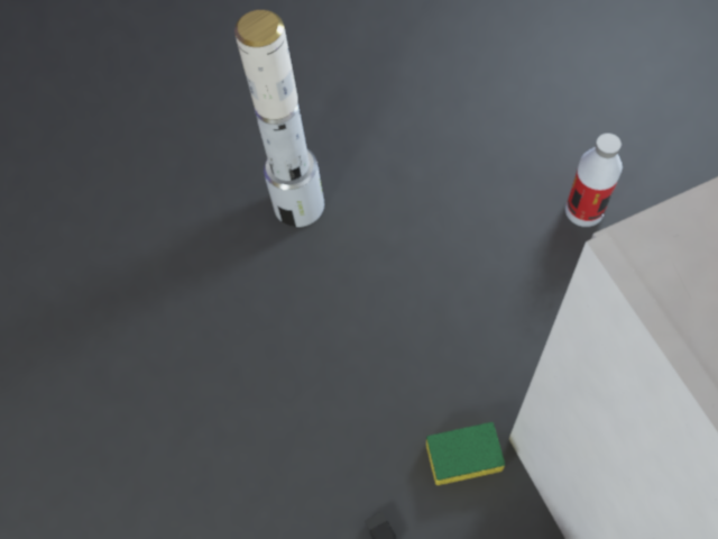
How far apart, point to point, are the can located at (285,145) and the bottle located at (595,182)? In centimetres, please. 41.0
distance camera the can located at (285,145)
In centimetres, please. 103.9
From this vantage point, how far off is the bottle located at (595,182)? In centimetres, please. 108.3
